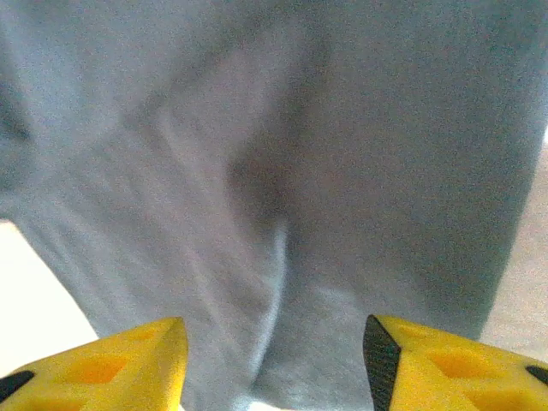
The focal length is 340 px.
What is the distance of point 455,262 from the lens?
0.338 feet

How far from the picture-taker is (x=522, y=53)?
0.073 metres

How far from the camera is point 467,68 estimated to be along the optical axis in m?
0.077

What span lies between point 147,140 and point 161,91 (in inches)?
0.81

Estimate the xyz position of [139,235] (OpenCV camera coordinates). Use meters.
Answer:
(-0.058, 0.013, 0.150)

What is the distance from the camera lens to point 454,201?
0.094 meters

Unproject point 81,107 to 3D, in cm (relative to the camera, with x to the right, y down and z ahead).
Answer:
(-7.0, -3.7, 12.4)

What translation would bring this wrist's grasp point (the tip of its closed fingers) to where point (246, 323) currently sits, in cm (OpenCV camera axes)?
(-1.2, 1.9, 6.2)

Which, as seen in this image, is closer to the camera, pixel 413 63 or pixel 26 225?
pixel 413 63

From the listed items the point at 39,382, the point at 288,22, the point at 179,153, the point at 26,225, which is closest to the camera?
the point at 39,382

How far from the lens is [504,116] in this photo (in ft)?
0.262

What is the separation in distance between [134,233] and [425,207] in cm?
11.9

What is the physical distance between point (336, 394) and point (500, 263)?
10.1 centimetres

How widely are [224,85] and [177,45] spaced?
0.71 inches

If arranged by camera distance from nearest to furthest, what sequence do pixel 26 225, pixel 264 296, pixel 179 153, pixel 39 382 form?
pixel 39 382
pixel 179 153
pixel 264 296
pixel 26 225

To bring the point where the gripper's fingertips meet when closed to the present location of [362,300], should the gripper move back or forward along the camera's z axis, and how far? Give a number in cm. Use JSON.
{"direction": "forward", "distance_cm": 3.1}

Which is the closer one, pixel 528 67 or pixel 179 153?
pixel 528 67

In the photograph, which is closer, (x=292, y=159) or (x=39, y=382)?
(x=39, y=382)

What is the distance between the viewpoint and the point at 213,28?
0.093 m

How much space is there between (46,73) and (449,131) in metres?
0.136

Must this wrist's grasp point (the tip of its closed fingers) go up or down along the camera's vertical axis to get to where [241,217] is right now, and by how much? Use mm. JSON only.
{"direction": "up", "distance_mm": 31}

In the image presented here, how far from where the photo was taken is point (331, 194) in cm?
10.6

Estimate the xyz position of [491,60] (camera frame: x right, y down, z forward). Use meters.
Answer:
(0.050, -0.033, 0.075)

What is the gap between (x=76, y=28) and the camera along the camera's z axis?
0.108 m

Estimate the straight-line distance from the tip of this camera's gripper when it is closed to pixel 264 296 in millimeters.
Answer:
49

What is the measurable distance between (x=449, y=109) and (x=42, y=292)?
24.4 centimetres

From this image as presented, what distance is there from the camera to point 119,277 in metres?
0.173
